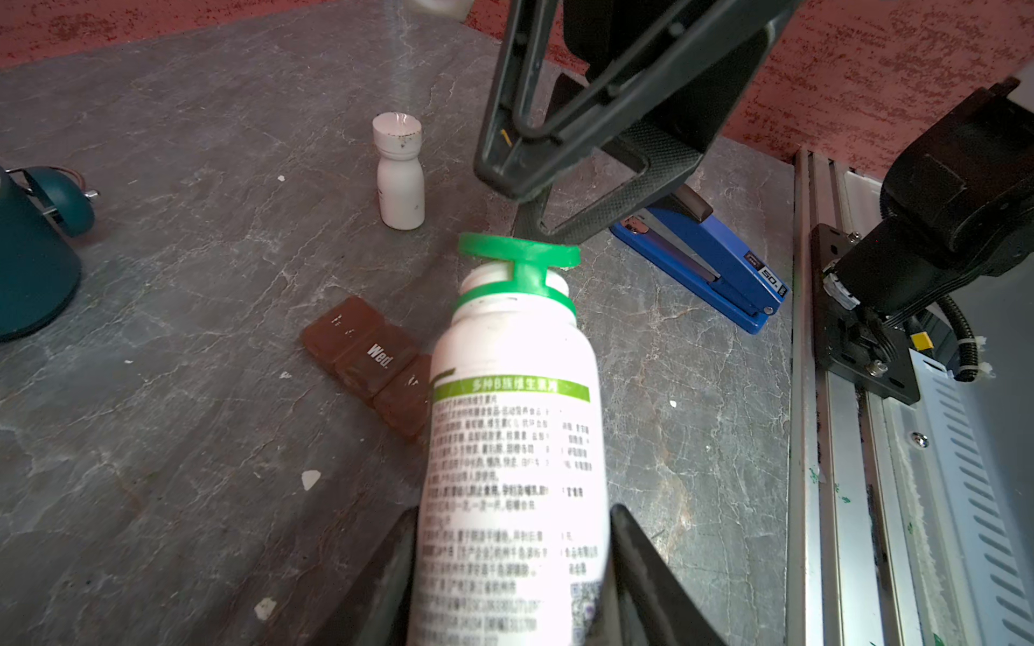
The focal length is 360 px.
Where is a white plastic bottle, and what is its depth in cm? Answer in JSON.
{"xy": [515, 521], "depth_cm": 7.2}
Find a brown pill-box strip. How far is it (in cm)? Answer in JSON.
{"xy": [361, 348], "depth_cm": 20.1}
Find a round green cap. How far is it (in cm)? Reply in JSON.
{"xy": [533, 257], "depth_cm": 10.2}
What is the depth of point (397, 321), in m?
0.243
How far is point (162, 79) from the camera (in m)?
0.359
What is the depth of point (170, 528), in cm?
15.9
